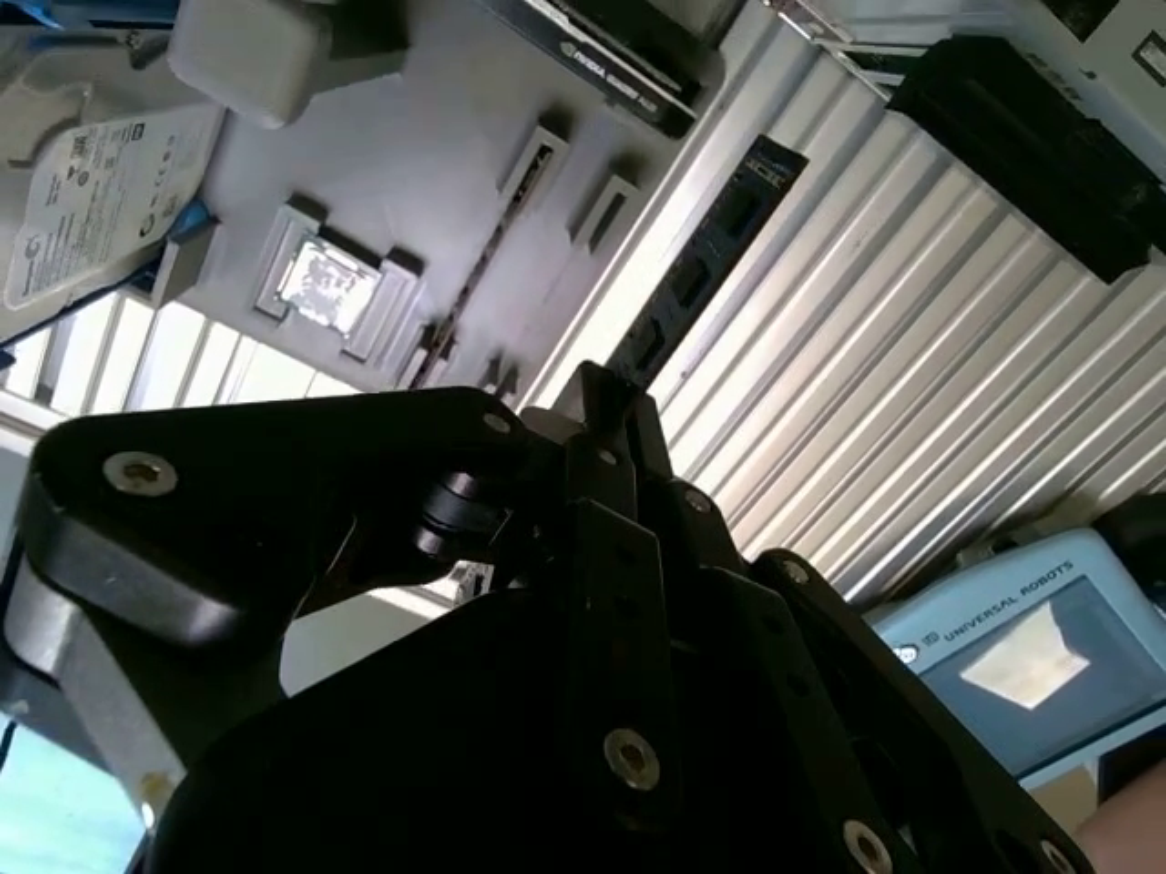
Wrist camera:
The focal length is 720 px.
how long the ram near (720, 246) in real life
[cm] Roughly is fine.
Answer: 5
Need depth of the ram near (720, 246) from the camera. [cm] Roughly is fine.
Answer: 14
